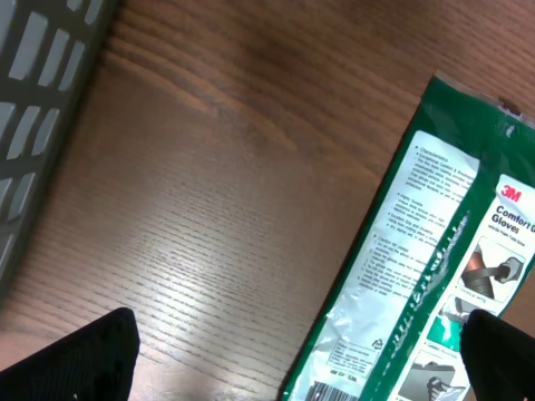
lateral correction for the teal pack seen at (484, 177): Right.
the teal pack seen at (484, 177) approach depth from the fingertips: 166 mm.
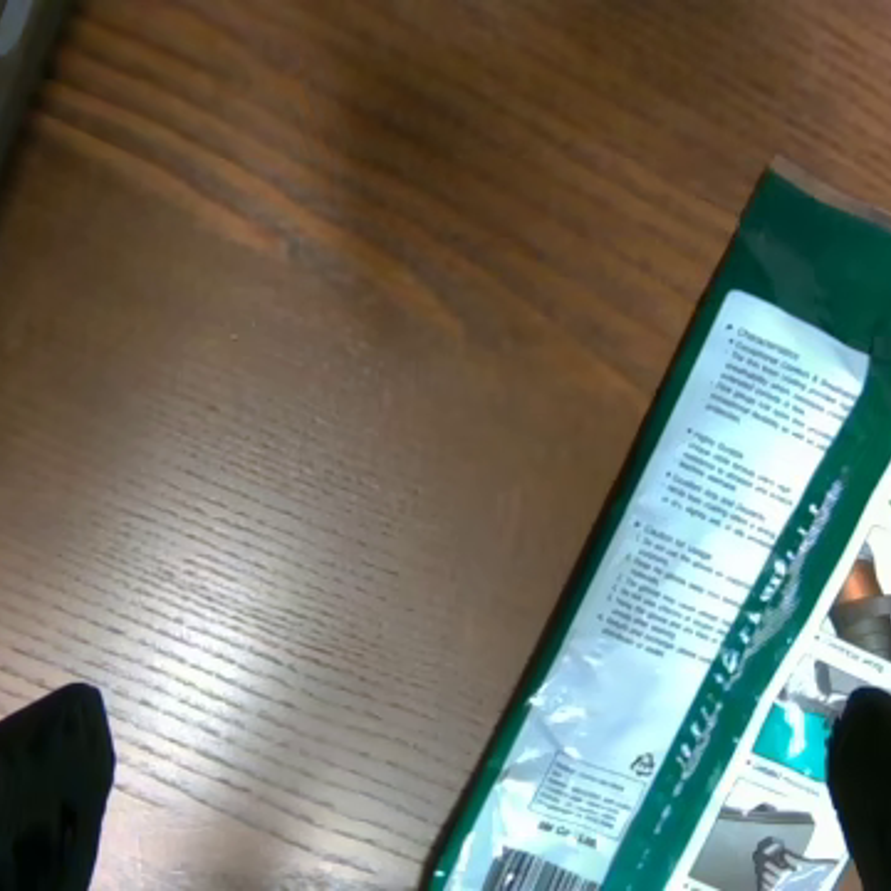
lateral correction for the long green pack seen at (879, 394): Right.
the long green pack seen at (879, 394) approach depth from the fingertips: 164 mm.
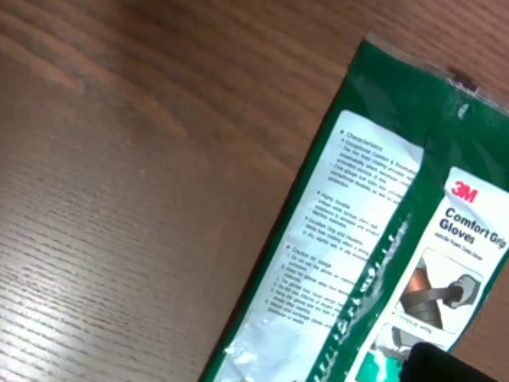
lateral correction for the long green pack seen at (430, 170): Right.
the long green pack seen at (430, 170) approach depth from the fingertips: 165 mm.
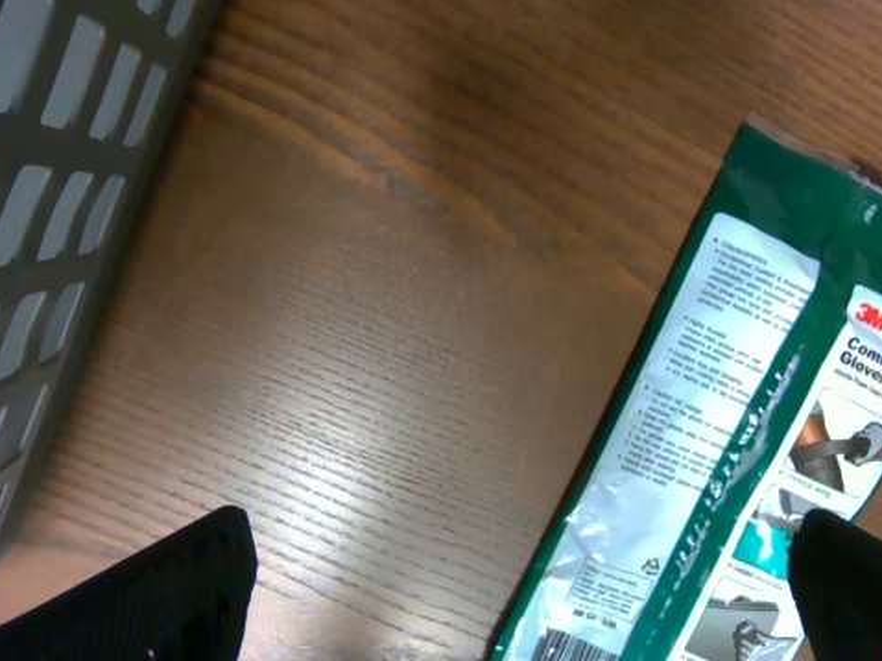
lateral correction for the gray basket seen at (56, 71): Left.
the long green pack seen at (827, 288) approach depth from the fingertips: 164 mm.
